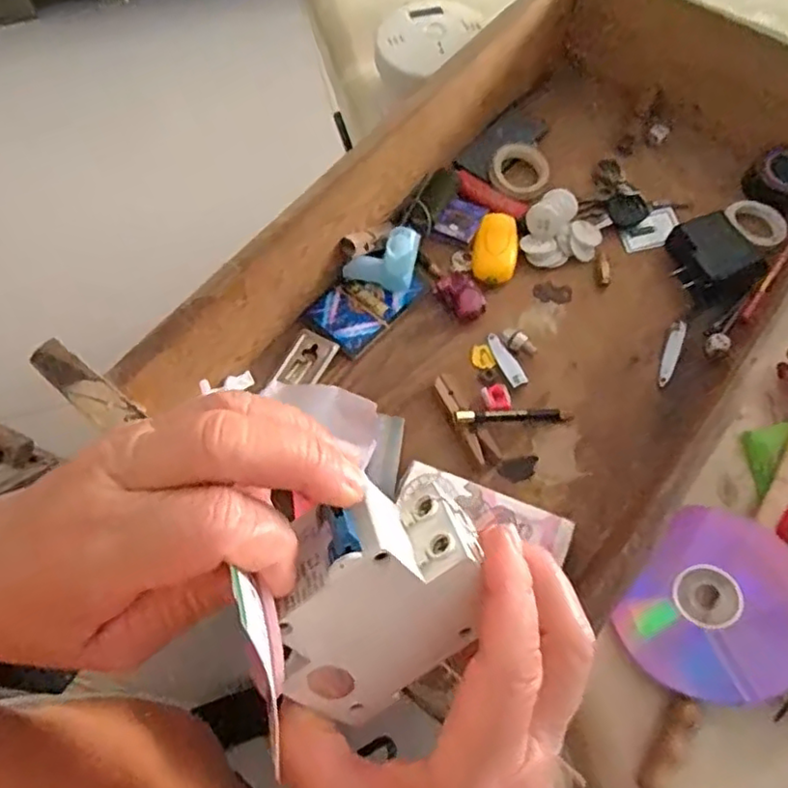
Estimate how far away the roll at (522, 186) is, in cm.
51.6
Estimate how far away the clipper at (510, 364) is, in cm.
44.8
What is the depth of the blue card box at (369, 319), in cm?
47.3
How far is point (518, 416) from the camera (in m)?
0.419
